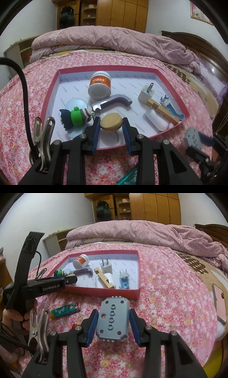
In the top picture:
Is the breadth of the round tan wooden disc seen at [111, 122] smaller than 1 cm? No
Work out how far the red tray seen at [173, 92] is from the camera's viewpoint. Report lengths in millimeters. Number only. 183
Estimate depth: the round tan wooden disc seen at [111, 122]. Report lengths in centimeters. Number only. 10.7
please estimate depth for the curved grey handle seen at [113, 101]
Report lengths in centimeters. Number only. 15.8
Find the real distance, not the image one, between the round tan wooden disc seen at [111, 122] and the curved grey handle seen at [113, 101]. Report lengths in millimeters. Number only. 57
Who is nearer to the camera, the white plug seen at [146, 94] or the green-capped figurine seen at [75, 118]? green-capped figurine
